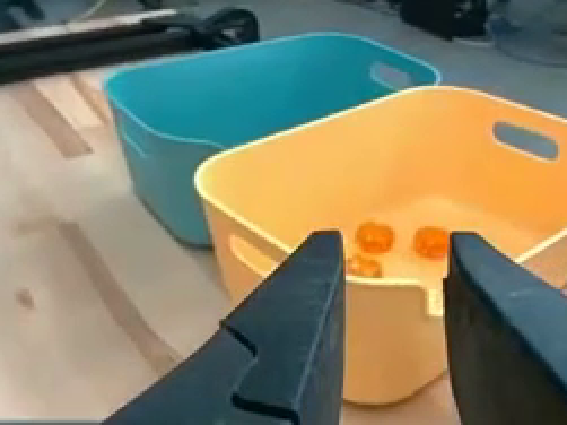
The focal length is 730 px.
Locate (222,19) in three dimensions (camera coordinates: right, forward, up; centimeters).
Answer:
(-6.6, 80.4, 21.3)

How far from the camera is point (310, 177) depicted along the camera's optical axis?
1.365ft

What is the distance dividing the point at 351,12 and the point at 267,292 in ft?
13.825

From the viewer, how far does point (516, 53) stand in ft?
11.379

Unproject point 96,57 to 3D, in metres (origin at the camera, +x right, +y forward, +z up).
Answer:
(-0.192, 0.763, 0.160)

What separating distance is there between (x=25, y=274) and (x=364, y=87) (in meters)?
0.275

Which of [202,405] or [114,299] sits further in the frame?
[114,299]

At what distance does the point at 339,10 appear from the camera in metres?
4.177

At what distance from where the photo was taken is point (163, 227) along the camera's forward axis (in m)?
0.473

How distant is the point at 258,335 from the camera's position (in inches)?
2.93

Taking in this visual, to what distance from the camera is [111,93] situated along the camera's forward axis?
462mm

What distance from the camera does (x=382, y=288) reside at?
10.83 inches

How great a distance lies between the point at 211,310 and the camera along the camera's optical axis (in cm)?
39.7

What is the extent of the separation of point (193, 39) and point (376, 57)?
31.5 centimetres

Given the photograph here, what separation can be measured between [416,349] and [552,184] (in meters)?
0.167

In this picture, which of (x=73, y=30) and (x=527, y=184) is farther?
(x=73, y=30)

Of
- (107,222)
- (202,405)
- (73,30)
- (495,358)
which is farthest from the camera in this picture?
(73,30)

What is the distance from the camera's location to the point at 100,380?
35.4cm

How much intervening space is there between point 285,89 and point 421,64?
0.373 ft

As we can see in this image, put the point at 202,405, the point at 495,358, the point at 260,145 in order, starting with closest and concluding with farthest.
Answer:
the point at 202,405 < the point at 495,358 < the point at 260,145

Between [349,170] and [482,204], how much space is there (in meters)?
0.092

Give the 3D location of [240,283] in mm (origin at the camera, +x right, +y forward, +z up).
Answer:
(-19, 353, -33)

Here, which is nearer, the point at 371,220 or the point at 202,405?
the point at 202,405
